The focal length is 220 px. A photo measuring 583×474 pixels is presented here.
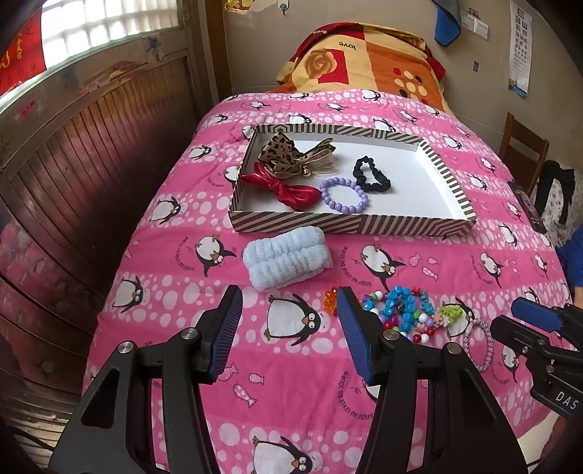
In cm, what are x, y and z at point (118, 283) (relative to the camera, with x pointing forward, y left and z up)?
(22.2, 21.5, -5.6)

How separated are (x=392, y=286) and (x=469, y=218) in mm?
169

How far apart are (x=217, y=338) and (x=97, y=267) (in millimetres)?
389

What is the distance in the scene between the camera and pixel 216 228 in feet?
0.889

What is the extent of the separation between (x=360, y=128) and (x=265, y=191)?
22.4 centimetres

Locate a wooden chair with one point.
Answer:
(525, 153)

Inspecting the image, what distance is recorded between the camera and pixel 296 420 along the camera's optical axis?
144 mm

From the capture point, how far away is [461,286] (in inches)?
8.34

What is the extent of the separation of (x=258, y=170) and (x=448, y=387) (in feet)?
1.041

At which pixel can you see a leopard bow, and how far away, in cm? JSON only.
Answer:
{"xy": [288, 155], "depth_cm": 29.9}

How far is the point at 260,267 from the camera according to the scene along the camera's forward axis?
201 millimetres

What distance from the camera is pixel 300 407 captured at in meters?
0.152

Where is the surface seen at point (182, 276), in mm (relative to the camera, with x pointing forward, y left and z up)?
(229, 118, -42)

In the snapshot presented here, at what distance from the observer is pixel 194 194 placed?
0.304 metres

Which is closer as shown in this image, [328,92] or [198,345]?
[198,345]

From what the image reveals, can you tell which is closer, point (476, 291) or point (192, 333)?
point (192, 333)

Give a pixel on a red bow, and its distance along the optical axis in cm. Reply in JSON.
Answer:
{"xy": [287, 189], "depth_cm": 28.1}

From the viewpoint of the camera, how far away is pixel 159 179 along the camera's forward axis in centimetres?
50.9

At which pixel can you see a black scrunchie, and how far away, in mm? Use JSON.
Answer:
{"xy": [372, 175], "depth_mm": 330}

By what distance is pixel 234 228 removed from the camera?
0.259 m

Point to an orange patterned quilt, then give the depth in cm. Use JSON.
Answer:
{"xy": [364, 62], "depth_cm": 50.0}

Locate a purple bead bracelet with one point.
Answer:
[344,195]

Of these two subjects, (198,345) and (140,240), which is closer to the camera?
(198,345)
